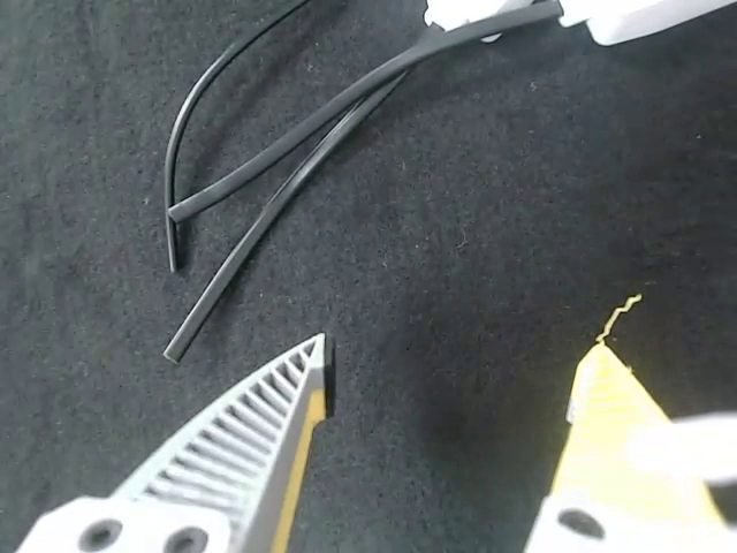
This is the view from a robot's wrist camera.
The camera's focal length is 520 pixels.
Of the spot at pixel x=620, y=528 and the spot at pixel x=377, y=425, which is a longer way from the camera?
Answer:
The spot at pixel x=377, y=425.
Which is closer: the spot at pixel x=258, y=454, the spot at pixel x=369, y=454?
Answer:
The spot at pixel x=258, y=454.
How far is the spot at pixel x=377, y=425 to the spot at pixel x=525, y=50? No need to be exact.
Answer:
12 cm.
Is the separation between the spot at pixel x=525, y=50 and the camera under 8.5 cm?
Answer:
No.
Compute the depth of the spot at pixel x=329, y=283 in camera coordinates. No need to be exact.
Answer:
16 cm.
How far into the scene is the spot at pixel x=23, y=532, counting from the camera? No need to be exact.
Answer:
17 cm.
